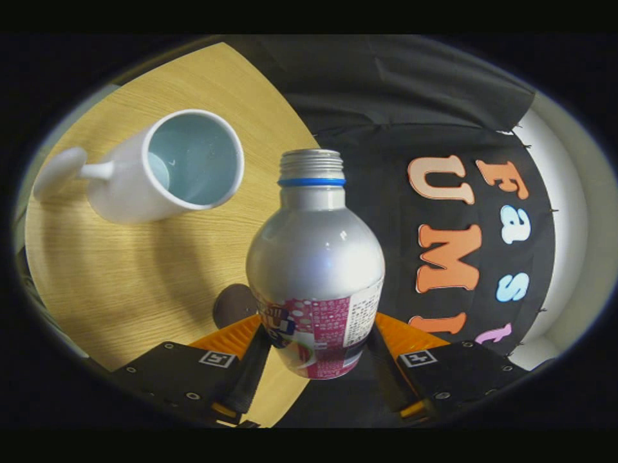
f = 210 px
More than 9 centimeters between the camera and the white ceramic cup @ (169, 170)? yes
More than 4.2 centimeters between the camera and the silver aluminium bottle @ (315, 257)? yes
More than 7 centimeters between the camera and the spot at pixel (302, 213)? yes
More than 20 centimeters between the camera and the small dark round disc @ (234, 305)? yes
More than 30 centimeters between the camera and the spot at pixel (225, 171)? no
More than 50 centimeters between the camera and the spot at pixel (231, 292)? no
